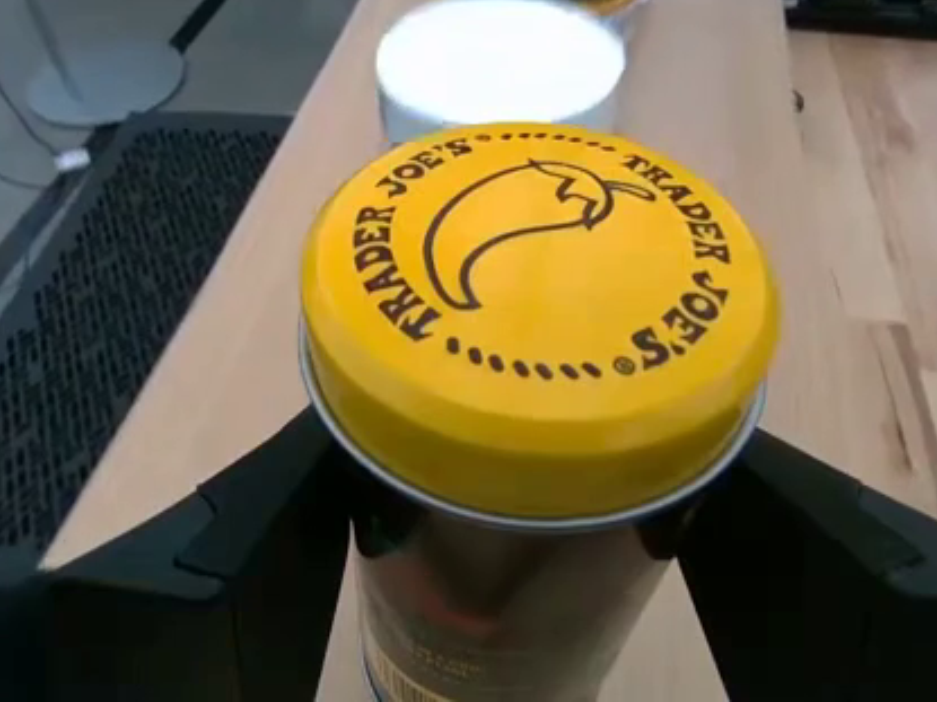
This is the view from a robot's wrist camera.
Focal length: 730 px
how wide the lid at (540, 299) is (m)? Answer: 0.044m wide.
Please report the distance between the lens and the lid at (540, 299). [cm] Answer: Depth: 6.6cm.
